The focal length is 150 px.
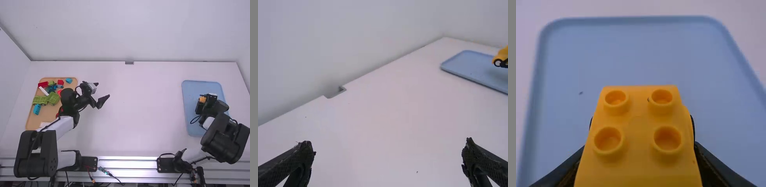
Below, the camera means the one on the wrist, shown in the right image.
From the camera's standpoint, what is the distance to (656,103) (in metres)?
0.073

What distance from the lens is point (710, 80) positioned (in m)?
0.205

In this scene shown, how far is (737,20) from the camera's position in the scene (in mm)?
277

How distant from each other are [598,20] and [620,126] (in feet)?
0.677

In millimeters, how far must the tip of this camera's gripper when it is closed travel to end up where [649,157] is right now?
36

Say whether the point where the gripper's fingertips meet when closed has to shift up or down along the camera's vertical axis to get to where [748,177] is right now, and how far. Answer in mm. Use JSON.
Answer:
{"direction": "down", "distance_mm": 48}

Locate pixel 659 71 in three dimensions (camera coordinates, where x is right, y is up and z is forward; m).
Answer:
(0.023, 0.032, 0.202)

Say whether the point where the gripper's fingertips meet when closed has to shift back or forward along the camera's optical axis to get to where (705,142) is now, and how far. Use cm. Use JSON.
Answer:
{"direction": "forward", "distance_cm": 7.0}

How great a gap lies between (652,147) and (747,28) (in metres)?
0.311

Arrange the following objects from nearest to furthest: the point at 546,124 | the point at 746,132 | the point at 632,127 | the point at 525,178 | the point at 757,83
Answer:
the point at 632,127, the point at 525,178, the point at 546,124, the point at 746,132, the point at 757,83

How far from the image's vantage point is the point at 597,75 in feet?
0.620

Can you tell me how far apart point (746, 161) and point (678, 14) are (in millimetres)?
241

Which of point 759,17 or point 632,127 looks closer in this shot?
point 632,127

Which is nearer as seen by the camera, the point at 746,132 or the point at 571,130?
the point at 571,130

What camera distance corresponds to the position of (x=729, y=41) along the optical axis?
0.801ft

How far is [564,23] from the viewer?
0.216 meters

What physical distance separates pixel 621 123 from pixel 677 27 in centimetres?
22.5

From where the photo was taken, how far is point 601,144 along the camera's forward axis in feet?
0.215

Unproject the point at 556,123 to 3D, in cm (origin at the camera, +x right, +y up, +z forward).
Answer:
(-8.7, -2.9, 15.7)

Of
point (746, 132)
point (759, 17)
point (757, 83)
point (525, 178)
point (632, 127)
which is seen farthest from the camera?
point (759, 17)

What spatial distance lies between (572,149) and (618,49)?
0.137 m

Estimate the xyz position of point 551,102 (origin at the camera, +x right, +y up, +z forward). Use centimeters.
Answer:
(-9.8, -0.8, 16.6)

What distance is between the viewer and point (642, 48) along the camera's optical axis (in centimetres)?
21.7

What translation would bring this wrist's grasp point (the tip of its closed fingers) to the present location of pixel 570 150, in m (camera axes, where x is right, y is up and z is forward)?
(-0.069, -0.018, 0.052)

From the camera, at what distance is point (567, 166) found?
6.6cm

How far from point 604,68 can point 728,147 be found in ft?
0.562

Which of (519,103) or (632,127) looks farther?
(519,103)
